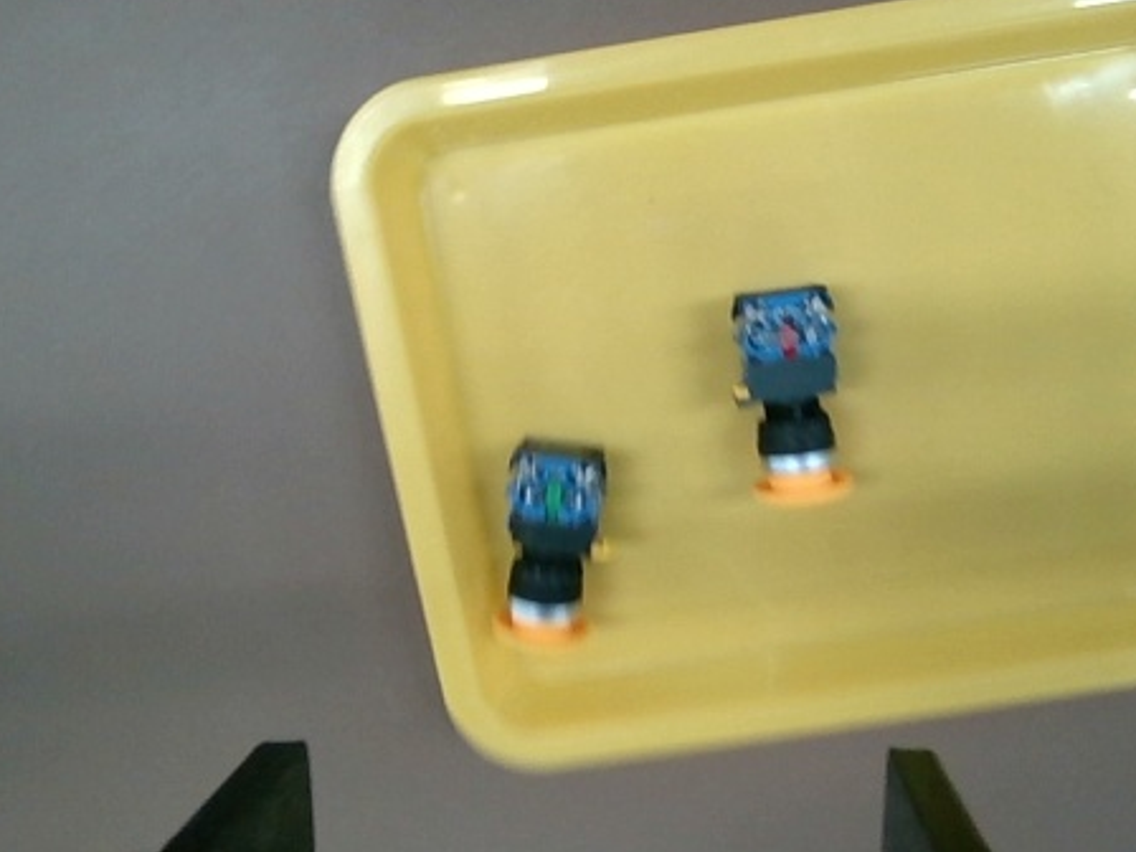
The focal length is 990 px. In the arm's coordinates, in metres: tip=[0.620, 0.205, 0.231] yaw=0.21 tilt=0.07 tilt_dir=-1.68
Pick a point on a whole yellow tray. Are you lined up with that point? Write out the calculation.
Whole yellow tray: pixel (462, 181)
Spot straight below the gripper: (652, 456)
Error right in the image ≈ -0.071 m
Error up in the image ≈ 0.109 m
Image right, in the arm's axes = (cos(yaw), sin(yaw)) = (cos(0.21), sin(0.21)) = (0.978, 0.208)
Image up, in the arm's axes = (-sin(yaw), cos(yaw)) = (-0.208, 0.978)
Move = error right × image right + error up × image up = -0.071 × (0.978, 0.208) + 0.109 × (-0.208, 0.978) = (-0.092, 0.092) m
Goal = tip + move = (0.620, 0.205) + (-0.092, 0.092) = (0.528, 0.297) m
Length of the move = √((-0.092)² + 0.092²) = 0.130 m
Lined up (within 0.02 m)? 0.130 ≥ 0.02, so no
